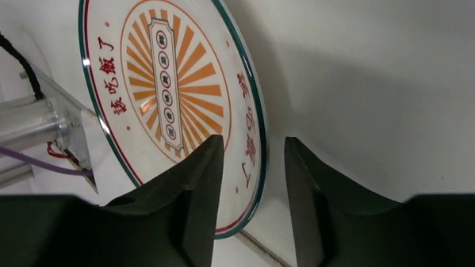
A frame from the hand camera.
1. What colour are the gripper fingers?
Black
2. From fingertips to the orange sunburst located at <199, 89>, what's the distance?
It measures 0.066 metres.
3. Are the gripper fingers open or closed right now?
They're open, with a gap between the two tips.
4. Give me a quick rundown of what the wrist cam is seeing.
A round, patterned plate-like object with a sunburst design and Chinese-style characters sits on a pale surface, near the gripper's two dark fingers at the bottom. At the left edge there's some silvery cylindrical hardware with a few wires. The right side of the view is mostly bare surface.
